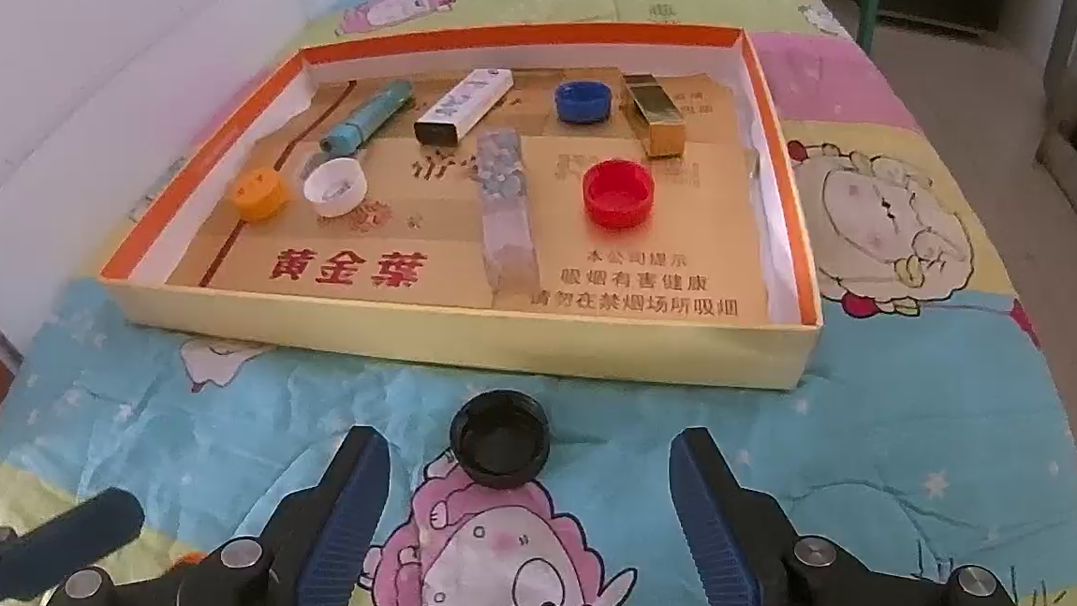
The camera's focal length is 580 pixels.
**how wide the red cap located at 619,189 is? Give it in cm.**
3.0 cm.

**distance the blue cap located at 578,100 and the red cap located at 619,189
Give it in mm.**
77 mm.

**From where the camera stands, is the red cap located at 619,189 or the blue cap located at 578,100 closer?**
The red cap.

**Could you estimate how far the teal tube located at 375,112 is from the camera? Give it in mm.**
311 mm.

